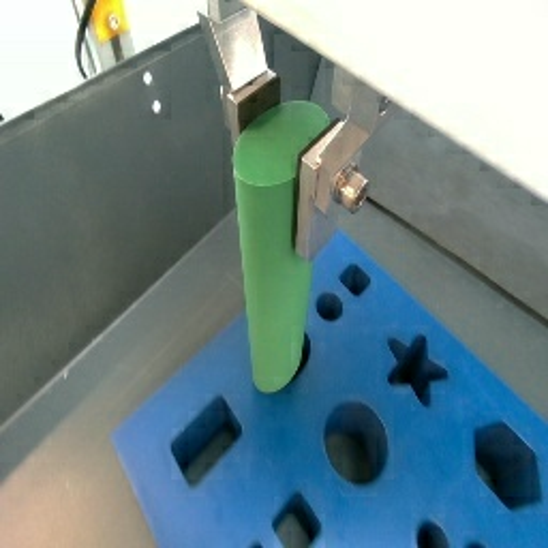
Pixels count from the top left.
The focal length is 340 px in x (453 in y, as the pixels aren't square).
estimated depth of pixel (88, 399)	0.28 metres
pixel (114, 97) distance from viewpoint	0.27 metres
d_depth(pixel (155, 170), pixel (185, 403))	0.08 metres
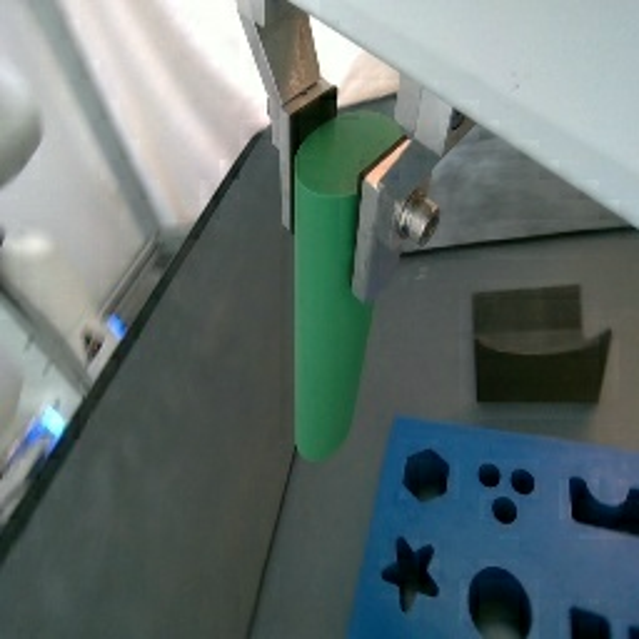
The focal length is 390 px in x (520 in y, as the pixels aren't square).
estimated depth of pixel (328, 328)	0.15 metres
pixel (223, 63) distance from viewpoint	0.80 metres
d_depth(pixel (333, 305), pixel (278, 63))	0.02 metres
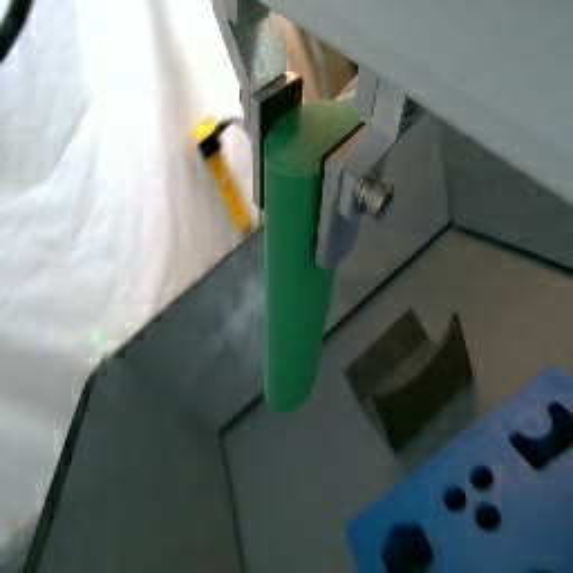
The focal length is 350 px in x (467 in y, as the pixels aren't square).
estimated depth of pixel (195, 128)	0.64 metres
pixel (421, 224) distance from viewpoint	0.64 metres
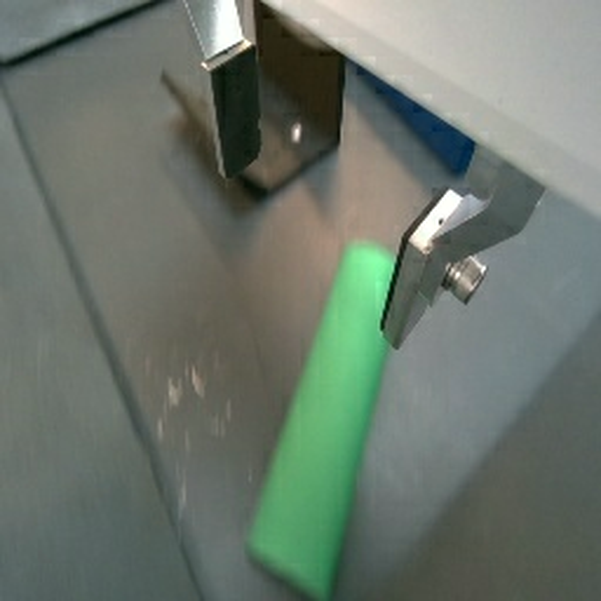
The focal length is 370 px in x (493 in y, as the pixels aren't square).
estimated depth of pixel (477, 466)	0.20 metres
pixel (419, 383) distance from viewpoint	0.23 metres
